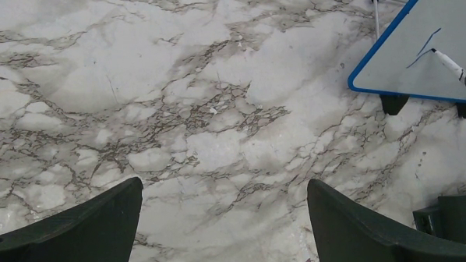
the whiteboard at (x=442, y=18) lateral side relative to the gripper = right
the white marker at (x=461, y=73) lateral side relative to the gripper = right
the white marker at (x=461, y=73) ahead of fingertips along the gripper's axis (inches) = 6.9
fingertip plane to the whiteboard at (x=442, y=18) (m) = 0.200
